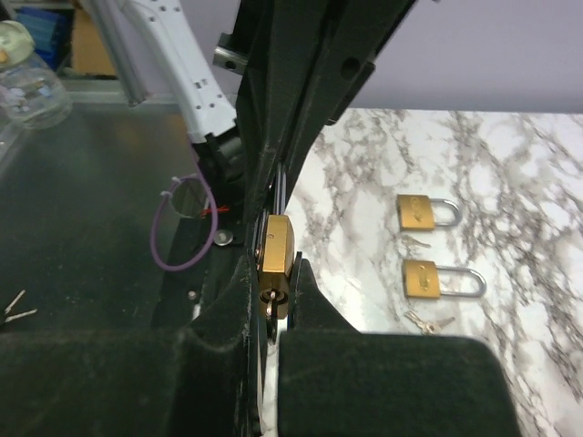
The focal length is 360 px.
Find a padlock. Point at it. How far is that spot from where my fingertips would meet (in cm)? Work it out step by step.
Where the fingertips would meet: pixel (279, 267), depth ≈ 14.9 cm
Padlock: pixel (420, 273), depth ≈ 50.6 cm
Forward = object depth - fingertip depth = 50.6 - 14.9 = 35.7 cm
Right of the fingertips ≈ 18.5 cm
Down from the fingertips ≈ 5.6 cm
Total distance = sqrt(forward^2 + right^2 + down^2) = sqrt(35.7^2 + 18.5^2 + 5.6^2) = 40.6 cm
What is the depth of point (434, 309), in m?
0.491
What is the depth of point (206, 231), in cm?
56.8
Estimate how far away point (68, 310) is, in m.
0.495
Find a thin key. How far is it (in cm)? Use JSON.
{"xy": [435, 325], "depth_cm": 47.8}
